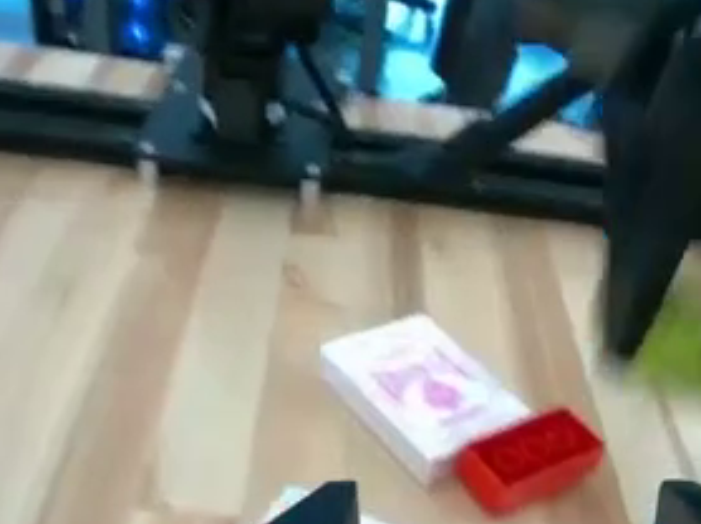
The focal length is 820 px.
Scanning the image left to right, which of the red brick at pixel (530, 457) or the card at pixel (422, 391) would the arm reach last? -> the red brick
In standard pixel coordinates, does the card at pixel (422, 391) have a larger x-coordinate than the red brick at pixel (530, 457)? -> no
